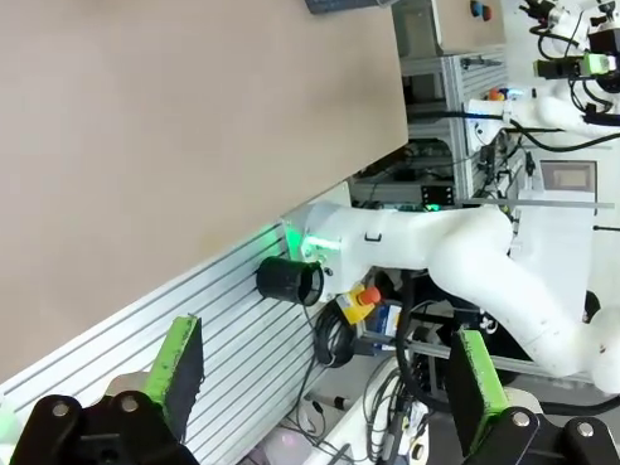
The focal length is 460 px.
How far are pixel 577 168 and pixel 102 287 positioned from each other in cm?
258.4

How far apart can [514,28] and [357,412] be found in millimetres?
2900

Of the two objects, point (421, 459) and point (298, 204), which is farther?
point (421, 459)

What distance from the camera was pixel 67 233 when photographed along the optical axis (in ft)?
1.37

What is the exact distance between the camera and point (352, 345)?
1.10 meters

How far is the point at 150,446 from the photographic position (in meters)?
0.08

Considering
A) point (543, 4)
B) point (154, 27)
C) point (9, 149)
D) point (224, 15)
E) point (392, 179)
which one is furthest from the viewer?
point (392, 179)

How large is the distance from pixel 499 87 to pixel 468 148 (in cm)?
74.4

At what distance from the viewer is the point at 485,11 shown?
6.860ft

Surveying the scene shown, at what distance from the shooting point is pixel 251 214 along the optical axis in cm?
63.0

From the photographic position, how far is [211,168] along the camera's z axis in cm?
56.3

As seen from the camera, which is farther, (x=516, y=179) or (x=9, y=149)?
(x=516, y=179)

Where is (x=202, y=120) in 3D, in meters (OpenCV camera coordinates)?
(-0.133, -0.139, 0.544)

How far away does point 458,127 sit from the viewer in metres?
1.76

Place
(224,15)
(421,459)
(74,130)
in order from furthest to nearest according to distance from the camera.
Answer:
(421,459) > (224,15) > (74,130)

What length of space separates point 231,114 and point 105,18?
0.700 ft

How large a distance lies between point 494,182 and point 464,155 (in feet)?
1.28

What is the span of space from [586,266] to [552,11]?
1064 mm

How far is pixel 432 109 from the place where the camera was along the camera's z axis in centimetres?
188.3

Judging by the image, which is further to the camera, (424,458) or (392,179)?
(392,179)

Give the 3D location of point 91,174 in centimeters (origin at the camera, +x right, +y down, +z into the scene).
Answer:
(-22.6, -5.9, 43.4)

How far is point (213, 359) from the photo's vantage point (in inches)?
30.55

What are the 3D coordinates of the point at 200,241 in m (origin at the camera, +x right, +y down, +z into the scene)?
(-0.136, 0.011, 0.561)
